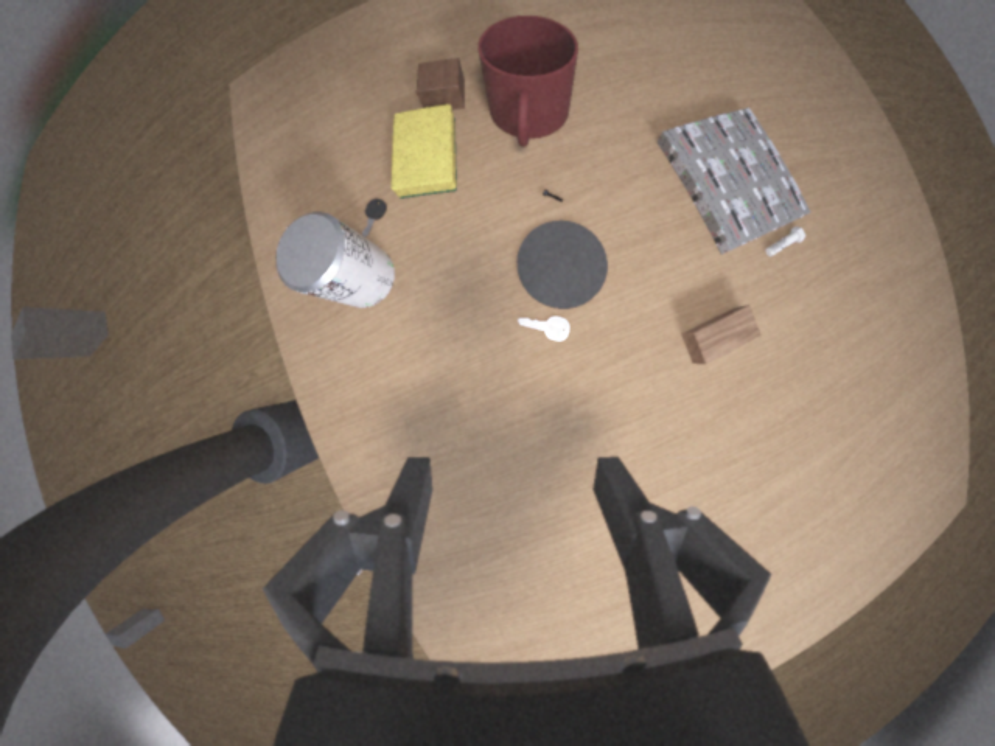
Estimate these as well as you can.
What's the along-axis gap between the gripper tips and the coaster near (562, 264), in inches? 10.2
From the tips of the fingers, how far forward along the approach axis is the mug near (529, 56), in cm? 28.5
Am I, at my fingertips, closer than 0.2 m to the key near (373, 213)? No.
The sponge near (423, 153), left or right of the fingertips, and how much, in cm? 7.5 left
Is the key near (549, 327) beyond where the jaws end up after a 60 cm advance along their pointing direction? No.
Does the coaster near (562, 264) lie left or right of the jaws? right
